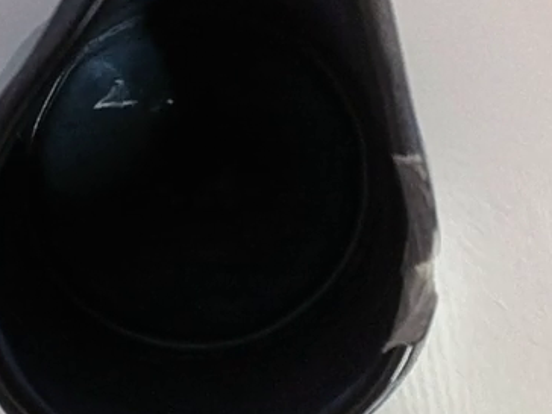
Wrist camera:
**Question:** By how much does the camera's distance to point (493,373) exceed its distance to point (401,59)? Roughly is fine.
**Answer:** 3 cm

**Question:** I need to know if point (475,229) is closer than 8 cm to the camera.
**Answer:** No

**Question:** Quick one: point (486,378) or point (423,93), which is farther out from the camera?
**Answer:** Point (486,378)

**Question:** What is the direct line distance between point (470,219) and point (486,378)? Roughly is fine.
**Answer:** 7 cm

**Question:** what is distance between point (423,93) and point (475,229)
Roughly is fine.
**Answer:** 5 cm

